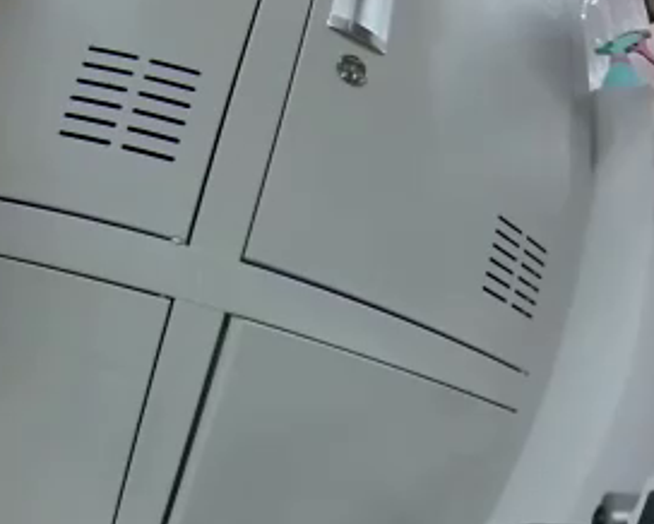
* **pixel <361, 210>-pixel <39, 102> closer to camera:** pixel <39, 102>
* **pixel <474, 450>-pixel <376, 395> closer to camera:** pixel <376, 395>
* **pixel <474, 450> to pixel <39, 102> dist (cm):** 37.9
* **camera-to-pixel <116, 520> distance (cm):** 15.3
